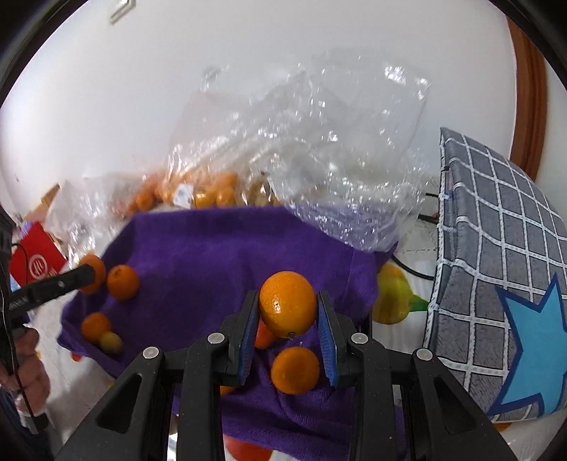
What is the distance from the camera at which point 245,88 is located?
29.7 centimetres

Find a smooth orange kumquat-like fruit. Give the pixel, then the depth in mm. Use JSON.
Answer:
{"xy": [288, 303], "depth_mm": 104}

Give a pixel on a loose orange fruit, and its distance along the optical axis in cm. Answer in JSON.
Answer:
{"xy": [295, 370], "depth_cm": 11.5}

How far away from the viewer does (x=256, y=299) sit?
111mm

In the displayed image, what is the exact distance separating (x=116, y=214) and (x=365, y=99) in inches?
17.06

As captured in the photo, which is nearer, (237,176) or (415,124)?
(415,124)

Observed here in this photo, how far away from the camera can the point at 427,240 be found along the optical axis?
0.206 meters

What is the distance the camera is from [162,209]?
36.0 centimetres

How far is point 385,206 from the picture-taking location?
0.183 m

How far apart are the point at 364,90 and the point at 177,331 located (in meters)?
0.280

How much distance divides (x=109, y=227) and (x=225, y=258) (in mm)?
281

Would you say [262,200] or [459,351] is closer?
[459,351]

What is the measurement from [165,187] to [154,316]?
26.8 cm

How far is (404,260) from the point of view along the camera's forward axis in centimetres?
19.7

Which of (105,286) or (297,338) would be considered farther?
(105,286)

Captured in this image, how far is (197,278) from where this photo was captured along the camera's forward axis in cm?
21.6

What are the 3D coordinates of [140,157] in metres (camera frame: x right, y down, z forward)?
(-0.363, -0.207, 0.421)

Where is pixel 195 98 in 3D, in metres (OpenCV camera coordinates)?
(-0.131, -0.203, 0.241)

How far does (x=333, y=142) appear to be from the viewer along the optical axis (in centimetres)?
21.7
